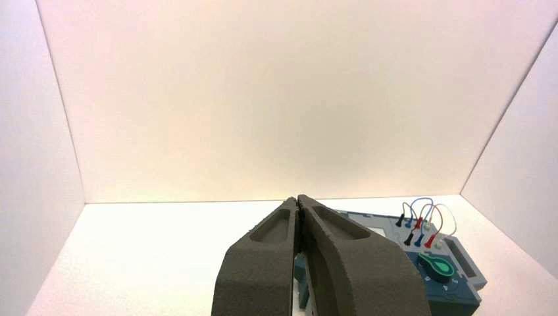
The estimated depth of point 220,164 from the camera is 713 mm.
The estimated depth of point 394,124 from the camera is 758 mm.
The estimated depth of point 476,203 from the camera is 897 mm.
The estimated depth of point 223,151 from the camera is 695 mm.
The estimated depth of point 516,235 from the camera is 780 mm.
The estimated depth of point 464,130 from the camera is 819 mm.
